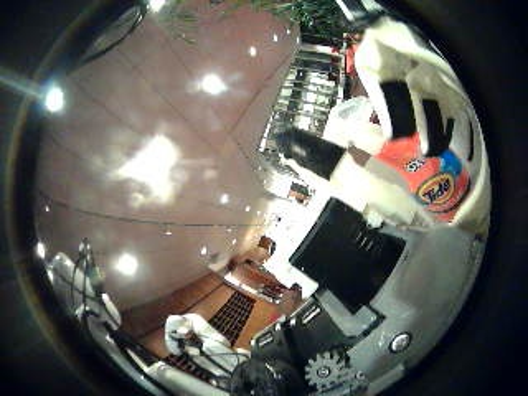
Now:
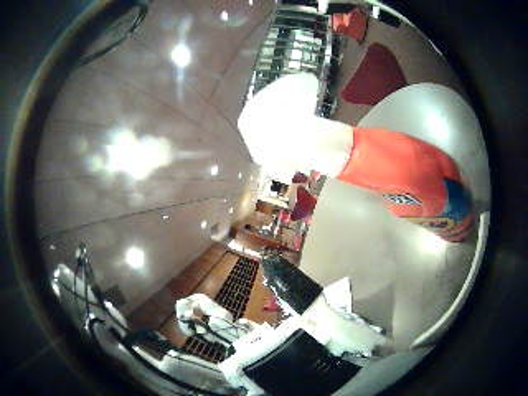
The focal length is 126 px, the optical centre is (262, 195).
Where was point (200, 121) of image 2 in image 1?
[219, 149]
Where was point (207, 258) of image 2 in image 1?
[201, 285]
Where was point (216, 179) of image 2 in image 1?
[224, 207]
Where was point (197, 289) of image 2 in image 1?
[184, 314]
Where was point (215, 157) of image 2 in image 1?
[226, 186]
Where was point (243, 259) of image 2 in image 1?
[238, 294]
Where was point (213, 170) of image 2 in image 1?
[222, 198]
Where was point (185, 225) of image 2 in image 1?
[185, 246]
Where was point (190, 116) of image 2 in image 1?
[211, 143]
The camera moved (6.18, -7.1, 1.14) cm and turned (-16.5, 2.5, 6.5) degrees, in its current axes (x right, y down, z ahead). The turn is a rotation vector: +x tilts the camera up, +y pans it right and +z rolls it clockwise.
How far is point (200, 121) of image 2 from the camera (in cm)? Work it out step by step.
Same point in image 1: (219, 149)
Lens distortion: too large to triangulate
Depth by eye ≈ 228.7 cm
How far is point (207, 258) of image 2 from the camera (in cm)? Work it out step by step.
Same point in image 1: (201, 285)
Lens distortion: too large to triangulate
Depth by eye ≈ 392.0 cm
